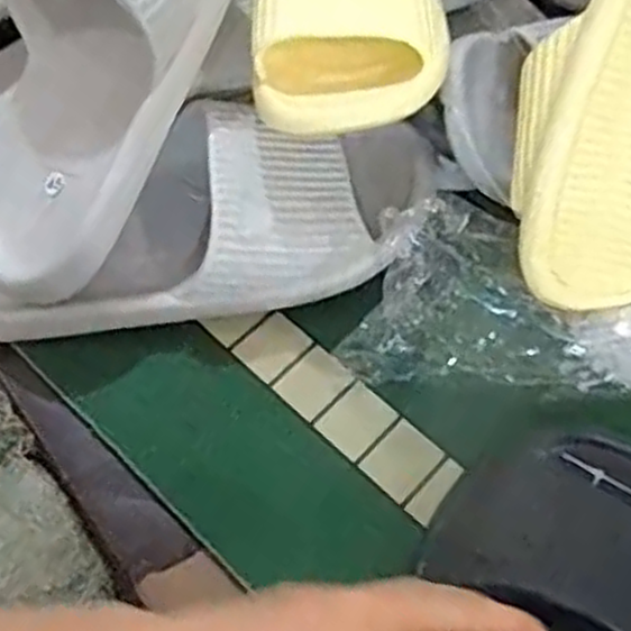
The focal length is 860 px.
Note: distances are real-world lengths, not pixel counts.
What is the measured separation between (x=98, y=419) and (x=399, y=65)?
0.241 m

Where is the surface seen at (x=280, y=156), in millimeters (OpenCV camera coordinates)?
(-21, -88, 474)

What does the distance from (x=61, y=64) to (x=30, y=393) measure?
181 mm

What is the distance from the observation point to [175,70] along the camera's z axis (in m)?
0.428

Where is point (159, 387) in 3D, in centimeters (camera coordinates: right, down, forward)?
(-8.4, 3.8, 45.8)

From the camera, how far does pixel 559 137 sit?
43.1 centimetres

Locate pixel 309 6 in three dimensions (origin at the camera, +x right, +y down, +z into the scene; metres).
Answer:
(-0.004, -0.162, 0.446)

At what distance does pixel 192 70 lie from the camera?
1.428 feet

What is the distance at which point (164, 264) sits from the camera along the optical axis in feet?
1.602

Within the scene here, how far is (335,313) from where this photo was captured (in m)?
0.486

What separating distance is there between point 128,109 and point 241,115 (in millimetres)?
72

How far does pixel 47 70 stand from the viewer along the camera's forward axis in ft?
1.499

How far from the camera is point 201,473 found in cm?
43.7

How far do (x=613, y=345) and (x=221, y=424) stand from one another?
206mm

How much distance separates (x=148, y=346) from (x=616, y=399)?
0.813ft

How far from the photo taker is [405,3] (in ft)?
1.490

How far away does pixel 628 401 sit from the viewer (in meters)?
0.472
